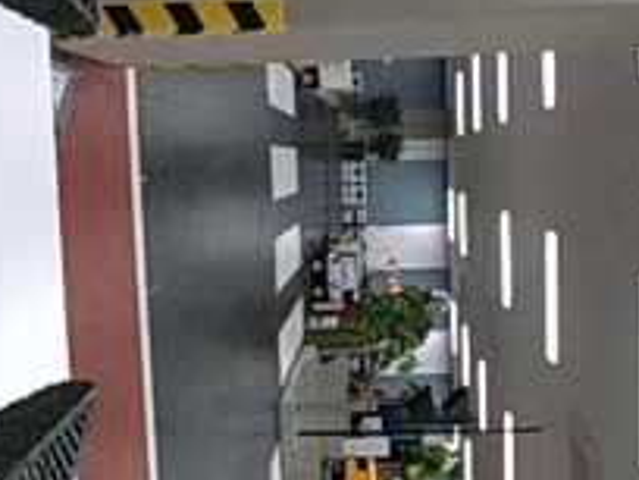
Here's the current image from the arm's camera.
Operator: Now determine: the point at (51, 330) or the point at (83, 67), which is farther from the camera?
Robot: the point at (83, 67)
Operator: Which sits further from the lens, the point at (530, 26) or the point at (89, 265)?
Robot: the point at (89, 265)
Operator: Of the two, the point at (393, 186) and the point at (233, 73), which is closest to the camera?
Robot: the point at (233, 73)
